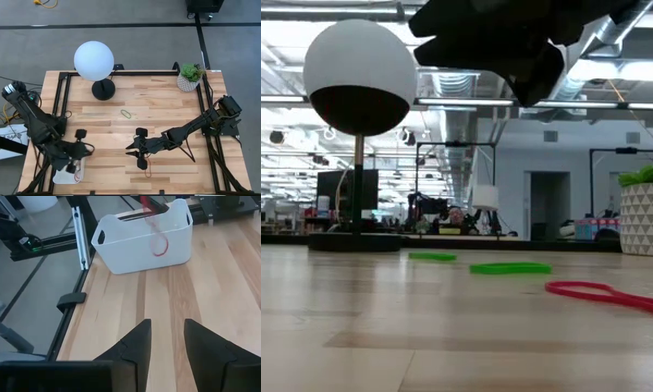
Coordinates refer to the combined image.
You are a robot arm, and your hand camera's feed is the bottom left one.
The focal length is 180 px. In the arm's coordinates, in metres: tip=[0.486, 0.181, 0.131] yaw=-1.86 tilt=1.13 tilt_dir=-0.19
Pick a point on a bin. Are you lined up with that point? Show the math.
Bin: at (134, 245)
Going straight down, the gripper lands at: (183, 391)
Gap right in the picture: about -0.058 m
Gap up in the picture: about 0.229 m
Picture right, in the arm's axes = (cos(yaw), sin(yaw)) = (cos(-1.86), sin(-1.86)) = (-0.285, -0.958)
Picture up, in the arm's axes = (-sin(yaw), cos(yaw)) = (0.958, -0.285)
Move = gap right * picture right + gap up * picture up = -0.058 * (-0.285, -0.958) + 0.229 * (0.958, -0.285) = (0.236, -0.010) m
Goal = tip + move = (0.486, 0.181) + (0.236, -0.010) = (0.722, 0.171) m
Distance to move = sqrt(0.236^2 + (-0.010)^2) = 0.236 m
Lined up (within 0.02 m)? 0.236 >= 0.02, so no
